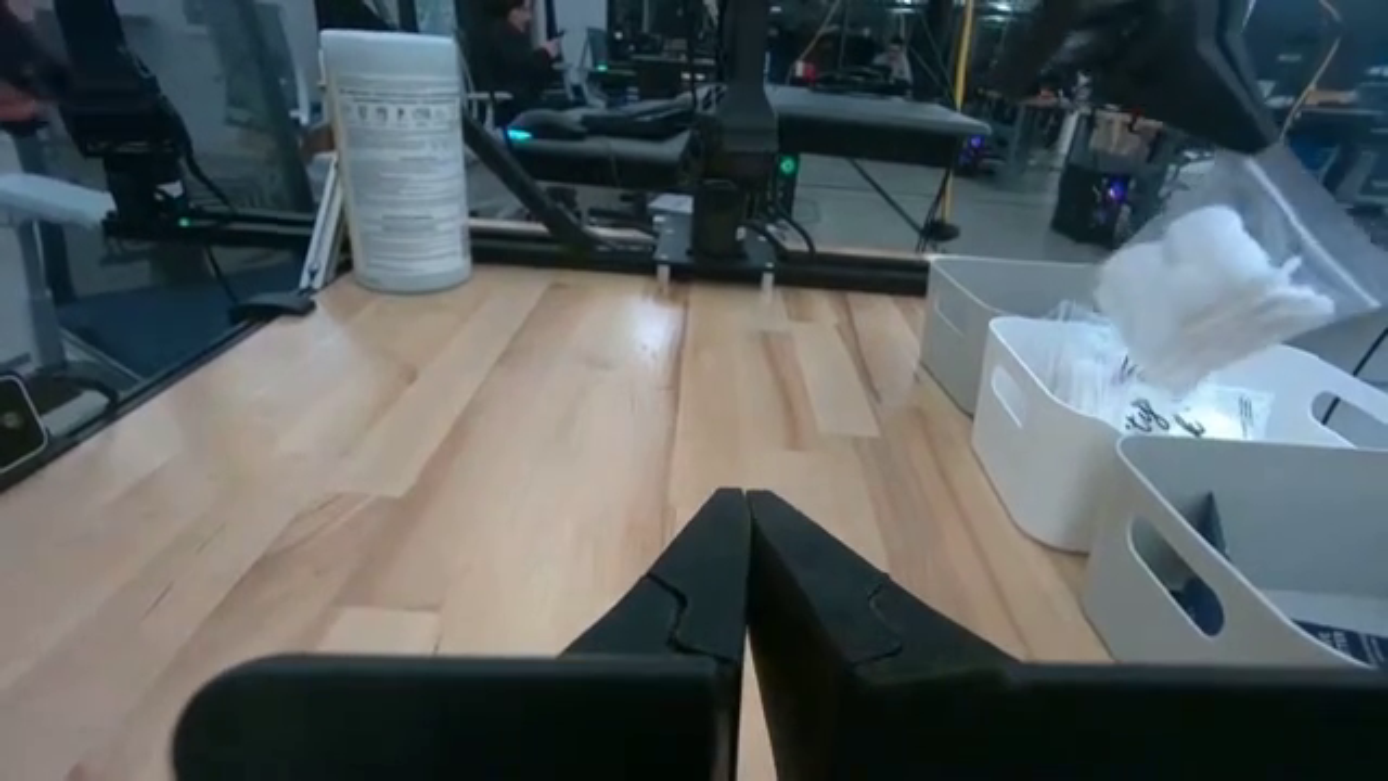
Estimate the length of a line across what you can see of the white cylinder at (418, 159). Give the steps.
Physical size ≈ 10.0 cm
Opposite edges: (340, 163), (462, 157)
Size in the image = sqrt((462 - 340)^2 + (163 - 157)^2) = 122 px
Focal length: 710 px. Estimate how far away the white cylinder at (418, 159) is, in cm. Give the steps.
Distance from the camera = focal length * physical size / size in the image = 710 * 10.0 / 122 = 58.2 cm
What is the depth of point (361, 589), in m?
0.307
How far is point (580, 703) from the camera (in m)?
0.034
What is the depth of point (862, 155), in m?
1.041
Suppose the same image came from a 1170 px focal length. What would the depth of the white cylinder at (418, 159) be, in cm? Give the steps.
Distance from the camera = focal length * physical size / size in the image = 1170 * 10.0 / 122 = 95.9 cm
